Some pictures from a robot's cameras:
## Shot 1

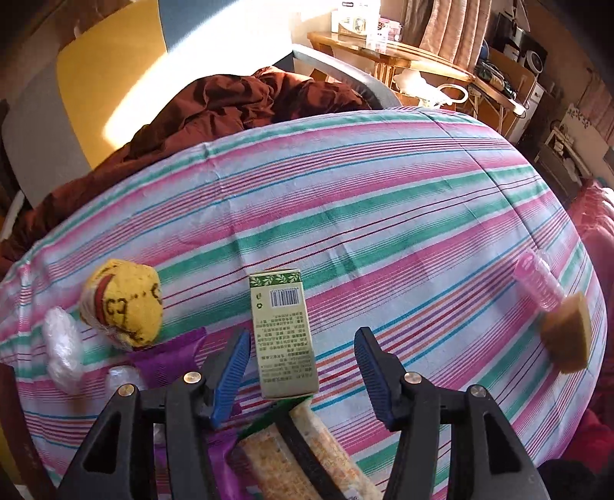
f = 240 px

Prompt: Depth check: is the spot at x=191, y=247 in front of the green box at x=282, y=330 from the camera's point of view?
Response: No.

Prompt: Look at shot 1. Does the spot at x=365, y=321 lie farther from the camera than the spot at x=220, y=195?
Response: No.

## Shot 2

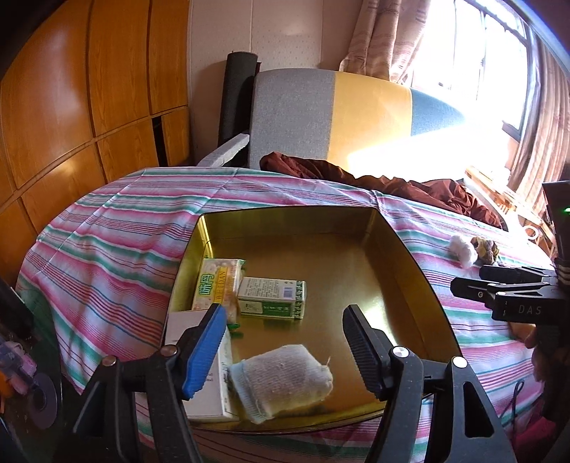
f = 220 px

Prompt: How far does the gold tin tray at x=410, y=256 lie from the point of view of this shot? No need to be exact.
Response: 243mm.

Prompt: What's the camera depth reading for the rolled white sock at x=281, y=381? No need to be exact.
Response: 141mm.

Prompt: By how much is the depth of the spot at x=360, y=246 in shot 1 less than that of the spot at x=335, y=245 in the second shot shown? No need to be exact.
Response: 156mm.

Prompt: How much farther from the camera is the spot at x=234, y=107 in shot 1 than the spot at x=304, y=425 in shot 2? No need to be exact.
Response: 199mm.

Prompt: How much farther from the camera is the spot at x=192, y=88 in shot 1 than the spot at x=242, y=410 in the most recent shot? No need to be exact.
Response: 162mm.

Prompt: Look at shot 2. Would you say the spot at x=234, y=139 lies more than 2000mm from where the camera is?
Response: No.

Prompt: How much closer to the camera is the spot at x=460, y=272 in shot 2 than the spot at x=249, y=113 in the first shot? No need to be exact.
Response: 53mm.

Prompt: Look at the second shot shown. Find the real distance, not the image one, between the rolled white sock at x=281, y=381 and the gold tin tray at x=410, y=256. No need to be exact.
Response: 209mm.

